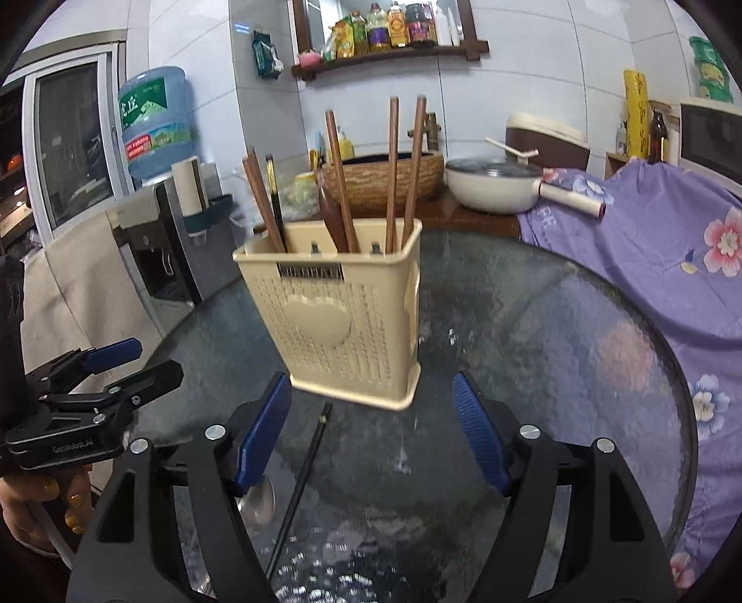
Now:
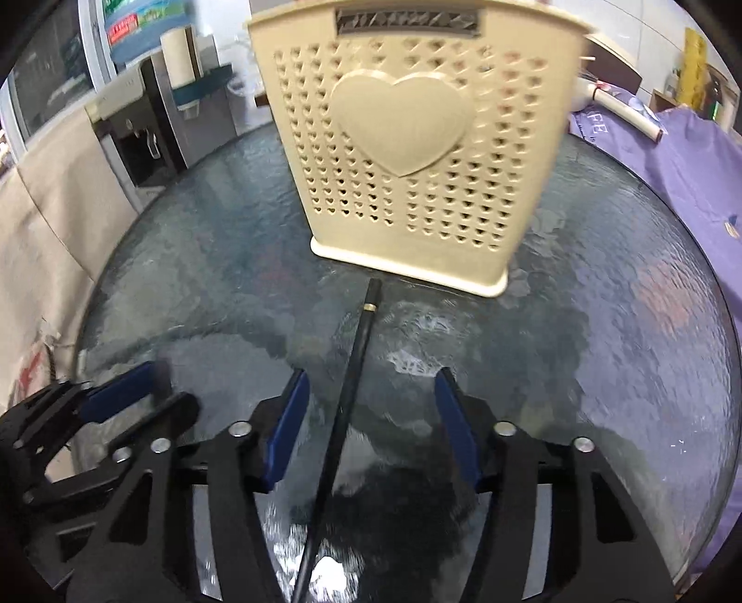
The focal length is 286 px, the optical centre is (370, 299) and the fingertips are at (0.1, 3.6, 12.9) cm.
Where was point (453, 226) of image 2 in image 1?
[363, 373]
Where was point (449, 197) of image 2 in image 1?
[355, 358]
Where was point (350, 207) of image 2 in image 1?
[308, 362]
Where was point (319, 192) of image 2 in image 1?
[289, 353]
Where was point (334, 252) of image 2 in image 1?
[304, 385]
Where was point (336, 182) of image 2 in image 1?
[297, 349]
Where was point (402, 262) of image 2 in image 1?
[343, 392]
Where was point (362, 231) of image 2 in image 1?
[317, 374]
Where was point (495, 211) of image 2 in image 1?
[381, 364]
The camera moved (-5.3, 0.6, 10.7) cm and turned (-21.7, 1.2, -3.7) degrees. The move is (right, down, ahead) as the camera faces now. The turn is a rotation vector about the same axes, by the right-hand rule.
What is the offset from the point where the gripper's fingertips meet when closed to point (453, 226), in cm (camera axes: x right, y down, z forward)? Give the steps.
Same point in image 1: (363, 373)
Lens distortion: small
Corrected for the turn = (363, 373) rotated by (21.7, -1.2, 3.7) degrees = (356, 262)
Parallax in x = 356 - 453 = -97 px
Pixels from centre = 356 - 370 = -14 px
Depth = (focal length × move right - pixels from centre × move ahead) / parallax = (286 × (-5.3) - (-14) × 10.7) / (-97) = (-1515.8 - (-149.8)) / (-97) = -1366 / (-97) = 14.1 cm
Right of the camera ≈ 4.3 cm
Down from the camera ≈ -3.8 cm
Offset = (right, down, depth) - fingertips = (4.3, -3.8, 14.1) - (0.1, 3.6, 12.9) = (4.2, -7.4, 1.2) cm
Between the fingers? no
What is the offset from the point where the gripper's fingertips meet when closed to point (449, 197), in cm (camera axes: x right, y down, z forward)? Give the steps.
Same point in image 1: (355, 358)
Lens distortion: small
Corrected for the turn = (355, 358) rotated by (21.7, -1.2, 3.7) degrees = (349, 247)
Parallax in x = 349 - 449 = -100 px
Pixels from centre = 349 - 370 = -21 px
Depth = (focal length × move right - pixels from centre × move ahead) / parallax = (286 × (-5.3) - (-21) × 10.7) / (-100) = (-1515.8 - (-224.7)) / (-100) = -1291.1 / (-100) = 12.9 cm
Right of the camera ≈ 3.9 cm
Down from the camera ≈ -5.0 cm
Offset = (right, down, depth) - fingertips = (3.9, -5.0, 12.9) - (0.1, 3.6, 12.9) = (3.8, -8.6, 0.0) cm
Between the fingers? no
